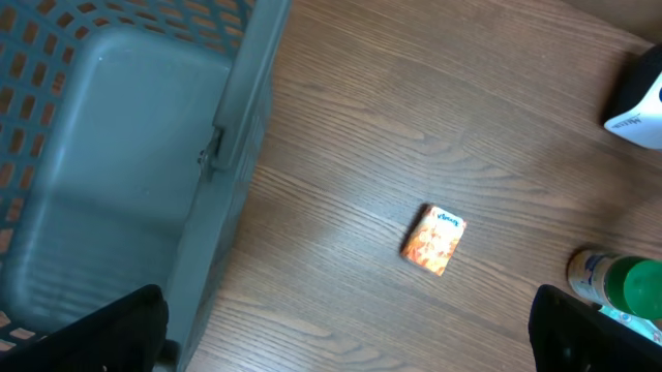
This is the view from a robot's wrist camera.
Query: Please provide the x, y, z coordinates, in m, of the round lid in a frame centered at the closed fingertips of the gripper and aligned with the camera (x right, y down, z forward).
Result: 0.341, 0.075, 0.269
